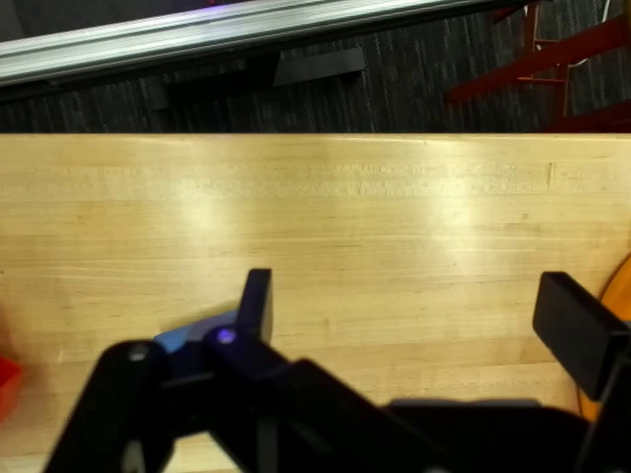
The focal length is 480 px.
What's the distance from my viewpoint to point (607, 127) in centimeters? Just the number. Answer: 121.7
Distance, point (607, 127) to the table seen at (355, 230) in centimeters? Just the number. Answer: 110.0
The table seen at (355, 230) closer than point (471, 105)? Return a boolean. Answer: True
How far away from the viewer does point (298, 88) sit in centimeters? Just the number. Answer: 124.7
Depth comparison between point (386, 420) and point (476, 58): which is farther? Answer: point (476, 58)
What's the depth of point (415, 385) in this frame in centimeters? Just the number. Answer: 43.5
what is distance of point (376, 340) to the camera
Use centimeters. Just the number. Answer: 42.6
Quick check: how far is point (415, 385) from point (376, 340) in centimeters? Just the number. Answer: 5.7
